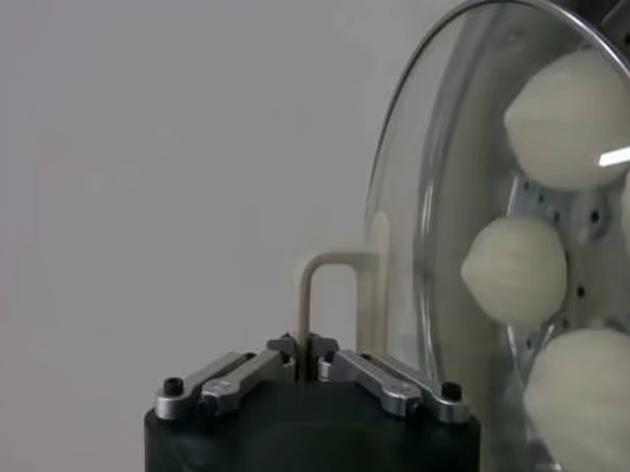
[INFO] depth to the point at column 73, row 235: 0.459 m
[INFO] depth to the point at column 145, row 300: 0.467 m
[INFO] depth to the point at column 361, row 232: 0.496 m
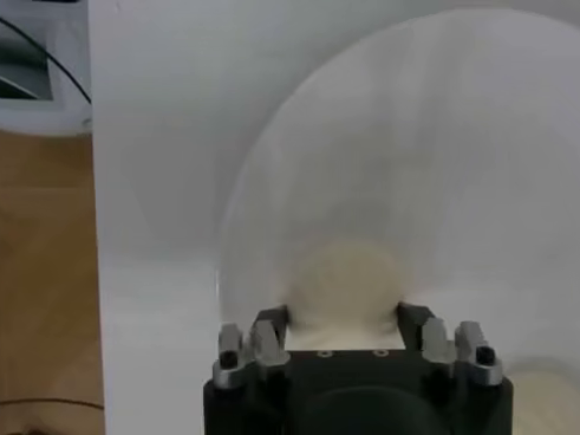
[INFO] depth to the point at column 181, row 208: 0.243 m
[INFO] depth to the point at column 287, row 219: 0.237 m
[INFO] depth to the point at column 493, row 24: 0.214 m
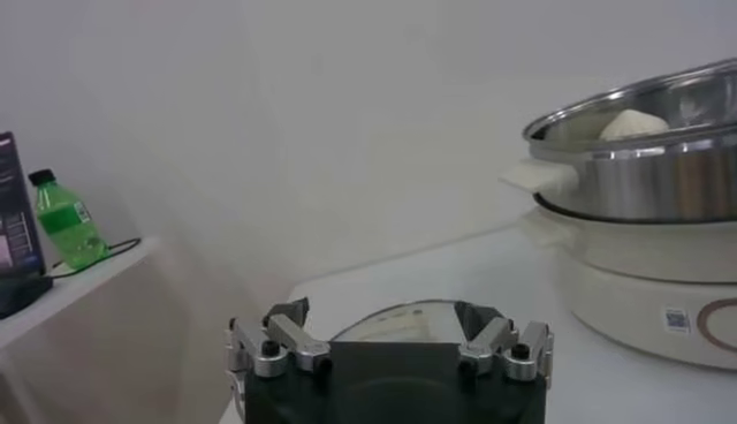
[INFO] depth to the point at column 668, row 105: 0.457 m
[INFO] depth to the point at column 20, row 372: 1.005 m
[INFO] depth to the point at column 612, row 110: 0.467 m
